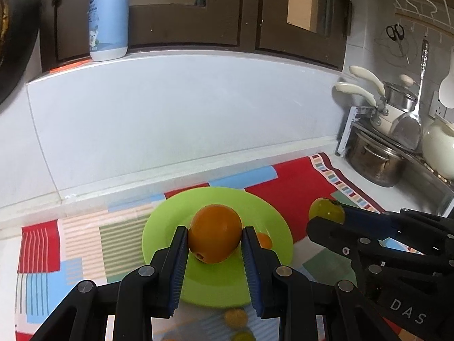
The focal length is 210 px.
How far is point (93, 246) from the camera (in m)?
0.27
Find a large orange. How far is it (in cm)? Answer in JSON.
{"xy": [215, 237], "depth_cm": 10.8}
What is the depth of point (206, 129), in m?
0.36
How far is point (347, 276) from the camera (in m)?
0.25
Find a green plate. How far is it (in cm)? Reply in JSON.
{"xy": [271, 220], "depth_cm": 32.2}
